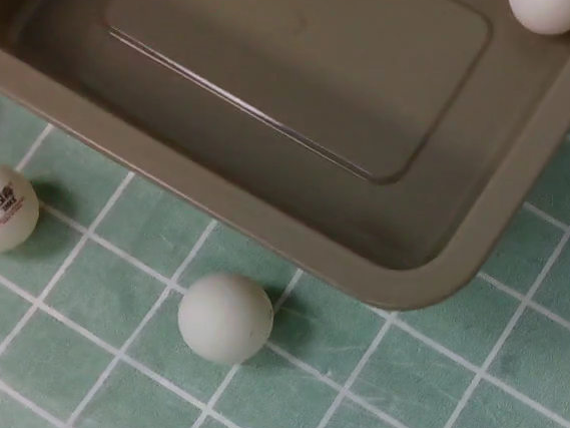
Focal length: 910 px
Do you know how wide the white table tennis ball at pixel (x=224, y=310) is?
[1] 3.9 centimeters
[2] 2.2 centimeters
[3] 1.2 centimeters
1
